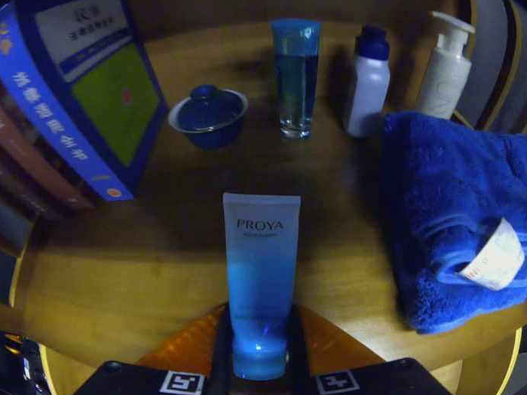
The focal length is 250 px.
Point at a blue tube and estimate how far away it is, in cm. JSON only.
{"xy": [260, 214], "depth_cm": 11.3}
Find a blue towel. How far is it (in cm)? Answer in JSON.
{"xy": [465, 180], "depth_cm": 11.2}
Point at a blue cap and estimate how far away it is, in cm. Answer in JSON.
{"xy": [295, 31], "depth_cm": 13.4}
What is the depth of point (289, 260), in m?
0.12
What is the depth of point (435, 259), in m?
0.10
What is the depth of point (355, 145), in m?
0.23
